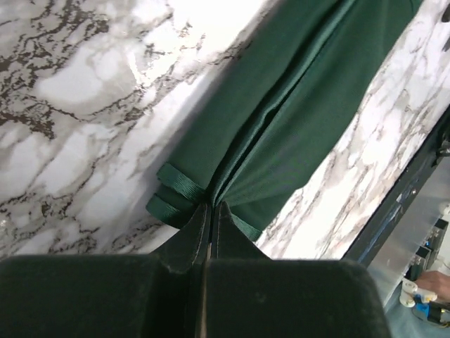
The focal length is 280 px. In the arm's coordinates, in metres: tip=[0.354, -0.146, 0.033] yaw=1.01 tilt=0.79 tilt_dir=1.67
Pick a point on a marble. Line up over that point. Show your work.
Marble: pixel (107, 80)
Going straight down, the gripper lands at: (202, 198)
Offset right in the picture ≈ -0.043 m
Offset up in the picture ≈ 0.068 m
Picture right, in the arm's axes = (cos(yaw), sin(yaw)) = (cos(1.01), sin(1.01)) = (0.532, 0.847)
Picture up, in the arm's axes = (-sin(yaw), cos(yaw)) = (-0.847, 0.532)
Move = offset right * picture right + offset up * picture up = -0.043 * (0.532, 0.847) + 0.068 * (-0.847, 0.532) = (-0.080, 0.000) m
Target = tip + move = (0.354, -0.146) + (-0.080, 0.000) = (0.274, -0.146) m
Distance to move = sqrt((-0.080)^2 + 0.000^2) = 0.080 m
Lined up before the move (within 0.02 m)? 0.080 >= 0.02, so no
